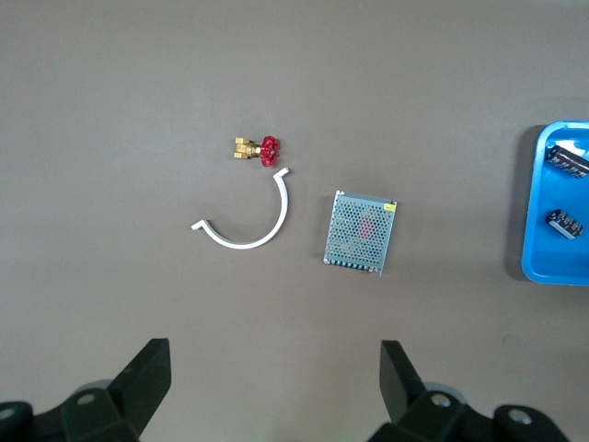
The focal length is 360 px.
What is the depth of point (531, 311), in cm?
62.8
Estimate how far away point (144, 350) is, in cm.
13.8
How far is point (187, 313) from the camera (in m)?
0.676
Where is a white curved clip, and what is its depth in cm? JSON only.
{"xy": [203, 225], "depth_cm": 62.5}
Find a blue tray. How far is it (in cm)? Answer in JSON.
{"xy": [553, 258], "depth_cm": 61.1}
